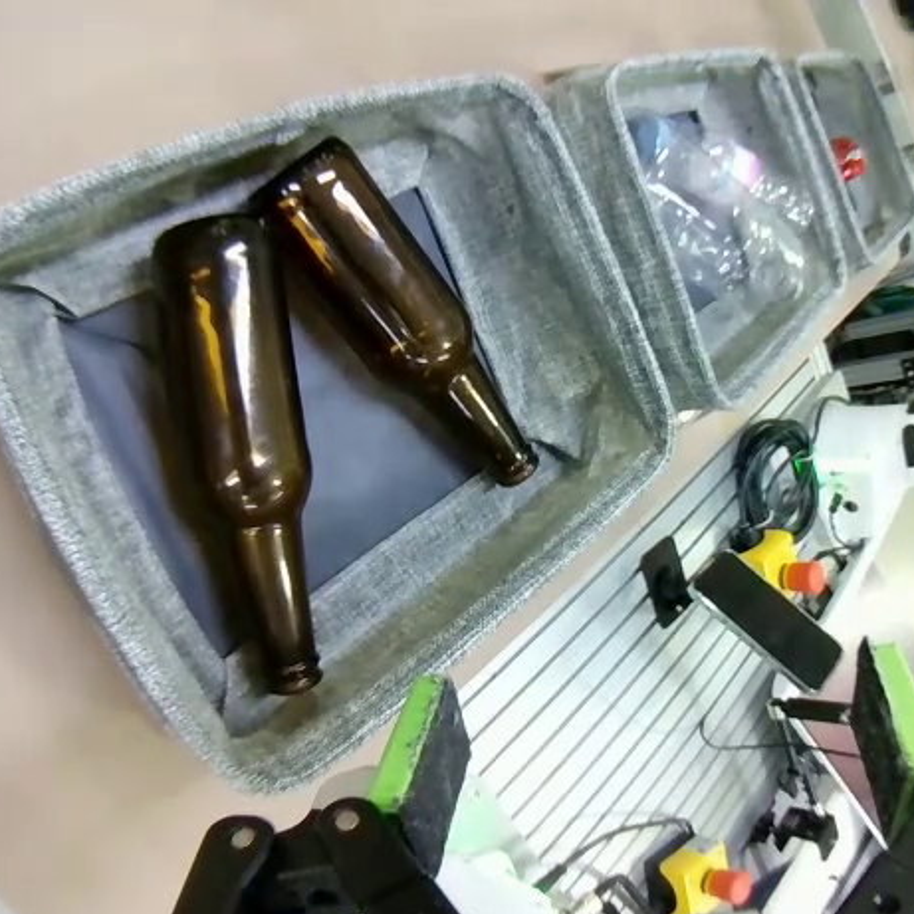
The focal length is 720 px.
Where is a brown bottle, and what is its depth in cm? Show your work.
Pixel: (401, 316)
Opposite edges: (362, 354), (451, 291)
Size in the image = √((451 - 362)² + (354 - 291)²) = 109 px
Real size ≈ 5.1 cm
Depth = focal length · real size / size in the image = 720 · 5.1 / 109 = 33.7 cm
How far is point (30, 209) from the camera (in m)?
0.171
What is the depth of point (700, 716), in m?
0.779
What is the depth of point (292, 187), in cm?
27.0
